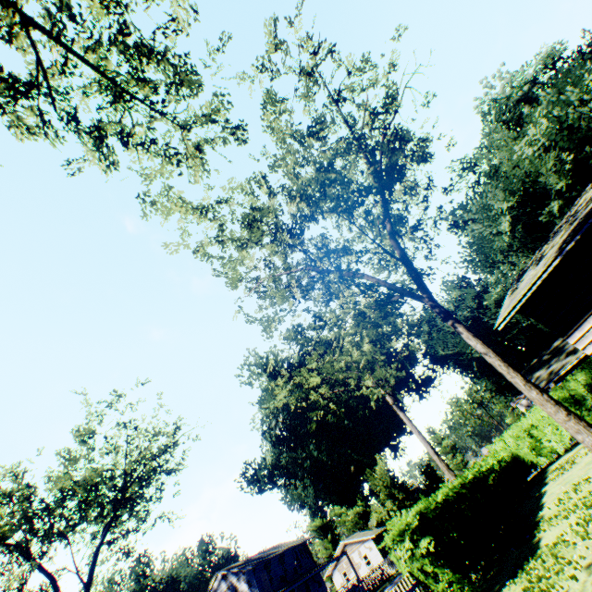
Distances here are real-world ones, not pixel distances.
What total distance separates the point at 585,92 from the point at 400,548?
32.6m

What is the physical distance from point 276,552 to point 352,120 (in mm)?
45426

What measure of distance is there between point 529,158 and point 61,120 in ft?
116

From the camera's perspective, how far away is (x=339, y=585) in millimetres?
48125

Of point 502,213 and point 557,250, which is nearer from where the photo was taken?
point 557,250

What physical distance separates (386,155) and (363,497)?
61068 mm

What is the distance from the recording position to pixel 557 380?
2691cm

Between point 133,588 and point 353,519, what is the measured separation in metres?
70.1

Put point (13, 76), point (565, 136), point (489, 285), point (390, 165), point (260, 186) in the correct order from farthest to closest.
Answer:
point (489, 285) > point (565, 136) > point (390, 165) > point (260, 186) > point (13, 76)

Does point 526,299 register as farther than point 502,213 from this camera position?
No

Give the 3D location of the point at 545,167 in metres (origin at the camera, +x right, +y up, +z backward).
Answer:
(20.59, 10.58, -24.45)

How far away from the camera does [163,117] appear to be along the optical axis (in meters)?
9.41

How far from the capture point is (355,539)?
158 ft

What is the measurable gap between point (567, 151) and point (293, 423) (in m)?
38.9

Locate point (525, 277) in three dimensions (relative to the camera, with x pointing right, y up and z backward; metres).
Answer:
(8.75, 0.72, -11.27)

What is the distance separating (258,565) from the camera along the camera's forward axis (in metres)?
33.8

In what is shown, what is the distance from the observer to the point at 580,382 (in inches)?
754

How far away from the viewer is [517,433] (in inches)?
837

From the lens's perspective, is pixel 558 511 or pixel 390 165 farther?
pixel 390 165

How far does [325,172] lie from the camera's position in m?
17.0

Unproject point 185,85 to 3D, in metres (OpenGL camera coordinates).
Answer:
(-4.64, 8.84, -12.44)

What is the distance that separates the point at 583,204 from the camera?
1016cm

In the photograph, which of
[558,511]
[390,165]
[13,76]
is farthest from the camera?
[390,165]
